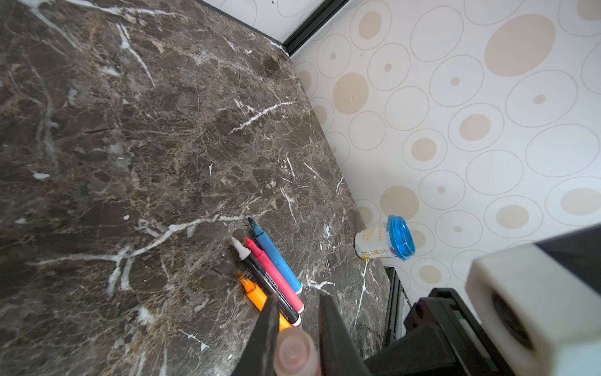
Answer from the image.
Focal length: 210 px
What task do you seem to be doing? I seem to be reaching for the markers on the surface, perhaps to pick one up.
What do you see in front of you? Several coloured markers lie side by side on a dark marbled surface, with a small blue-lidded jar near a wall patterned with circles and my gripper at the bottom of the view.
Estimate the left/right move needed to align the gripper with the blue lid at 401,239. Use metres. Right 0.217 m.
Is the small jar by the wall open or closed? Closed
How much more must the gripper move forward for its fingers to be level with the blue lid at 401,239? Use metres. 0.285 m.
